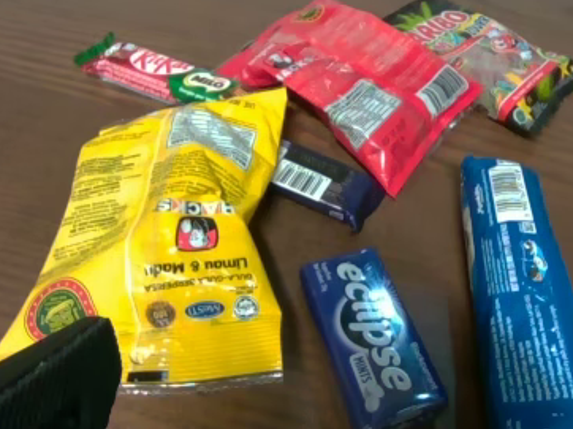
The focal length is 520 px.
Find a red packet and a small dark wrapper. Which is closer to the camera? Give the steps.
Red packet: at (387, 92), depth ≈ 31.2 cm
Small dark wrapper: at (317, 181), depth ≈ 28.0 cm
Depths: 28.0 < 31.2
Closer to the camera: small dark wrapper
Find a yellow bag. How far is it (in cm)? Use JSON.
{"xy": [151, 266], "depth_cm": 20.2}
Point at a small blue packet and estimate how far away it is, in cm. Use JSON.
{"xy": [531, 344], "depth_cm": 20.8}
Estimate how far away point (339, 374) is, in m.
0.209
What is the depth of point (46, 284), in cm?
20.6
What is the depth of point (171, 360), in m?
0.190
